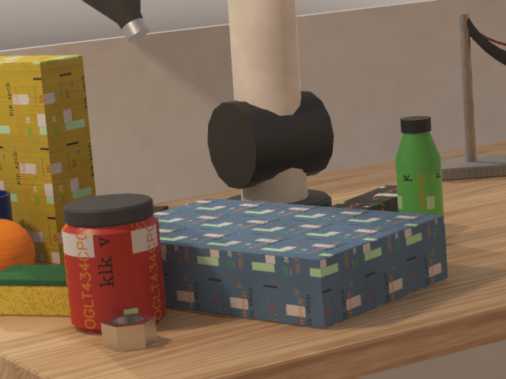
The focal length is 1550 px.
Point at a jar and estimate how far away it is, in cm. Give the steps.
Location: (112, 259)
Edges: (66, 268), (161, 258)
Apparent size = √((161 - 66)² + (268 - 258)²) = 96 px
Actual size ≈ 8.0 cm
Depth = focal length · actual size / apparent size = 1550 · 8.0 / 96 = 129.2 cm
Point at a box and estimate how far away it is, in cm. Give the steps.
Location: (296, 259)
Edges: (161, 255), (447, 276)
Apparent size = √((447 - 161)² + (276 - 255)²) = 287 px
Actual size ≈ 25.7 cm
Depth = focal length · actual size / apparent size = 1550 · 25.7 / 287 = 138.8 cm
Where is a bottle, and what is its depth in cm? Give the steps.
Location: (418, 169)
Edges: (396, 167), (440, 165)
Apparent size = √((440 - 396)² + (167 - 165)²) = 44 px
Actual size ≈ 4.3 cm
Depth = focal length · actual size / apparent size = 1550 · 4.3 / 44 = 151.5 cm
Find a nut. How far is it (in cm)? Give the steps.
Location: (129, 332)
Edges: (102, 335), (156, 329)
Apparent size = √((156 - 102)² + (335 - 329)²) = 54 px
Actual size ≈ 4.3 cm
Depth = focal length · actual size / apparent size = 1550 · 4.3 / 54 = 123.4 cm
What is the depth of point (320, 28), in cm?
220.6
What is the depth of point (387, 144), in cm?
228.8
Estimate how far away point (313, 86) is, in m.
2.210
